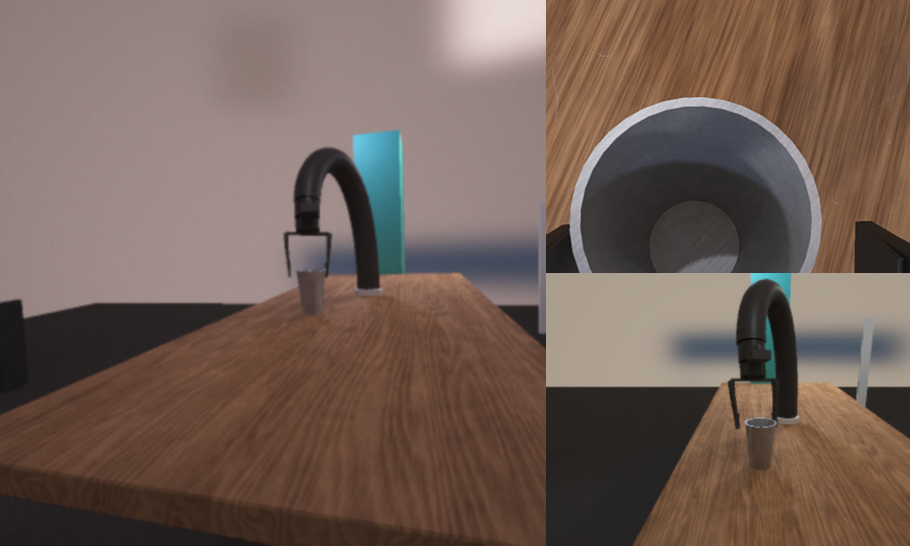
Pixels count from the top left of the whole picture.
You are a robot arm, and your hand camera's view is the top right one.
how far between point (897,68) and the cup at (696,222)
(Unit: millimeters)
Around 152mm.
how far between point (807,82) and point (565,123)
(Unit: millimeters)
Around 140mm.
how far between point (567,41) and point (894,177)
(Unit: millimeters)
Around 203mm.
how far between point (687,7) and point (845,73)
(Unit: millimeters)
Around 103mm.
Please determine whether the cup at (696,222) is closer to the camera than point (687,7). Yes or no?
Yes.
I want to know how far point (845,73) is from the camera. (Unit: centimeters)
Around 28.4cm.
